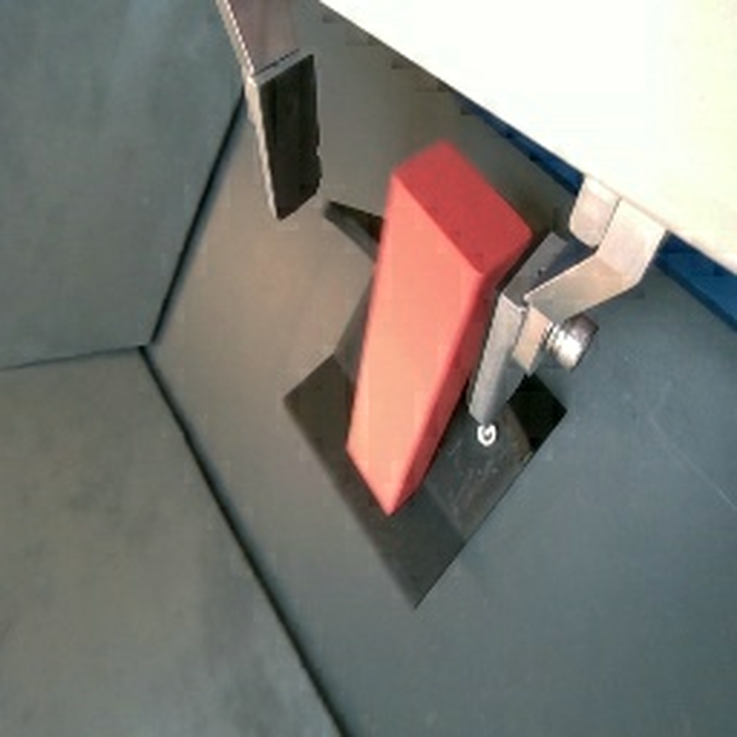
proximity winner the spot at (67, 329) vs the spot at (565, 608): The spot at (565, 608).
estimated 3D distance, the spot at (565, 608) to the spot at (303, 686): 19 centimetres.
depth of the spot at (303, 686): 32 centimetres.
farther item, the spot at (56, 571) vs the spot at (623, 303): The spot at (56, 571).
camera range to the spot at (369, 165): 28 centimetres.
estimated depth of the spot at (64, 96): 32 centimetres.
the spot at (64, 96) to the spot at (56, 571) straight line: 27 centimetres.
